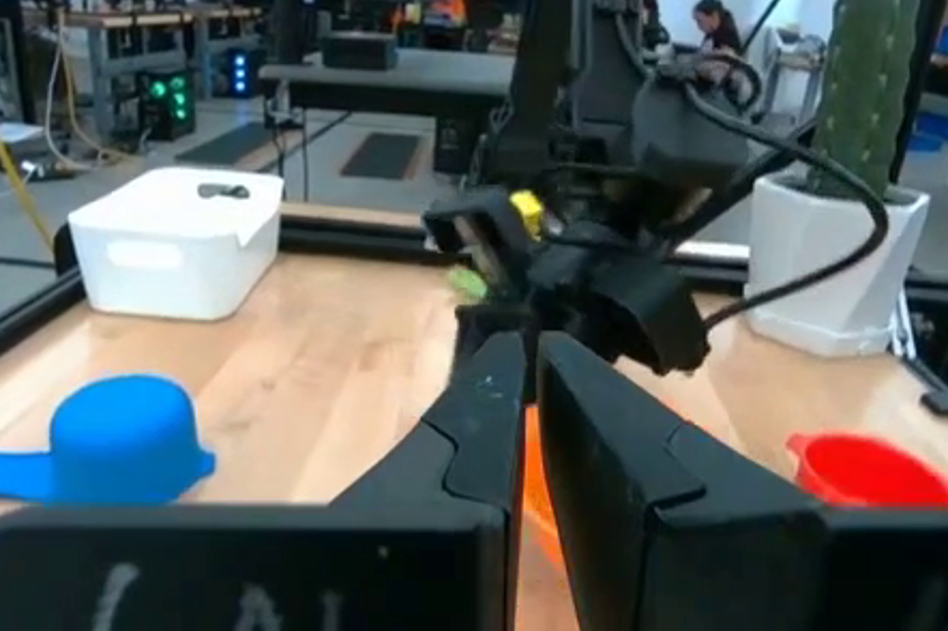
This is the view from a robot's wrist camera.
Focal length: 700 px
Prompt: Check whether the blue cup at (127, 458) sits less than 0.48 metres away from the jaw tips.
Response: yep

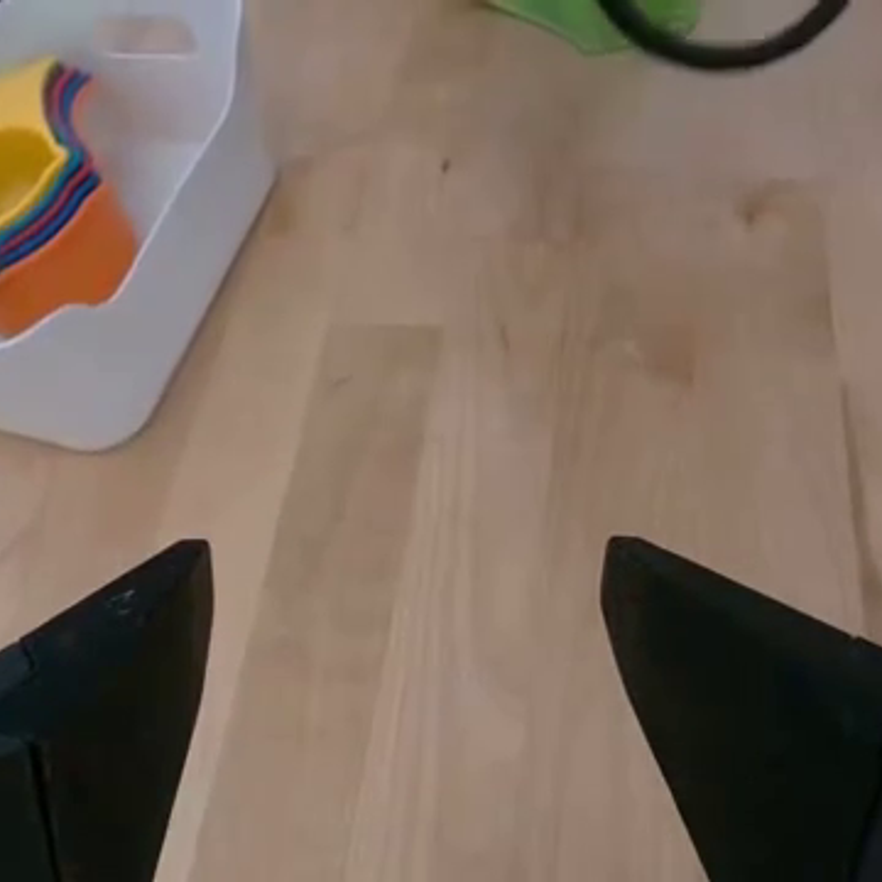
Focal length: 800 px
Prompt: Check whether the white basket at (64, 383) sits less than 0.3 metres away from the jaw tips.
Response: yep

